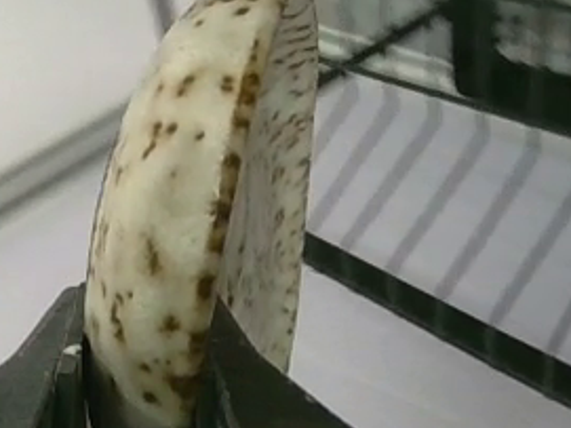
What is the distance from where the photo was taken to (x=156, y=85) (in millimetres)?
107

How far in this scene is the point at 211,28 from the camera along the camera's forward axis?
0.109 meters

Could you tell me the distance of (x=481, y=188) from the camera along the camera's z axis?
0.586 meters

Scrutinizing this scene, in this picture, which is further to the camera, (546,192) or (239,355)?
(546,192)

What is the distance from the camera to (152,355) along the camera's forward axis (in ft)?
0.336

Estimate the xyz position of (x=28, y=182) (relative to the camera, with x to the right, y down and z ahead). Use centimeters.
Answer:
(-20.3, -2.5, 63.4)

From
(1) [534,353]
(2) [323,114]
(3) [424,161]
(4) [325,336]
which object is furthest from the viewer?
(2) [323,114]

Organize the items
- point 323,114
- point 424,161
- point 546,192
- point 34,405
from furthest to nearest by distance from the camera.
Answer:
point 323,114
point 424,161
point 546,192
point 34,405

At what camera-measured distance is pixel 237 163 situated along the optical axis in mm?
101

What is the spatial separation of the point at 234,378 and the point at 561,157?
535 millimetres

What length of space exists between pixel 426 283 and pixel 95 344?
445 mm

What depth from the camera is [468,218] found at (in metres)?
0.570

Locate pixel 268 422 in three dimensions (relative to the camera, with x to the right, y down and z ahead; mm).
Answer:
(-2, 22, 87)

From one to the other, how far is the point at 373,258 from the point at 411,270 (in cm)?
2.8

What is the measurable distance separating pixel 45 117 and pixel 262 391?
59.4 centimetres

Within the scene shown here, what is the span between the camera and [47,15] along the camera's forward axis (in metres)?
0.617

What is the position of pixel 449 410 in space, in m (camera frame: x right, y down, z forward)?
(0.086, 0.104, 0.460)

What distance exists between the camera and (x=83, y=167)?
66.3 cm

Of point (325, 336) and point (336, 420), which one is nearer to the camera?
point (336, 420)

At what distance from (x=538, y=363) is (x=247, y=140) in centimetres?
26.5

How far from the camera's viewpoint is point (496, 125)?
0.628 meters

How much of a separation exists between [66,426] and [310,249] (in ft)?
1.054

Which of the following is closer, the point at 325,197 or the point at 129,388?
the point at 129,388
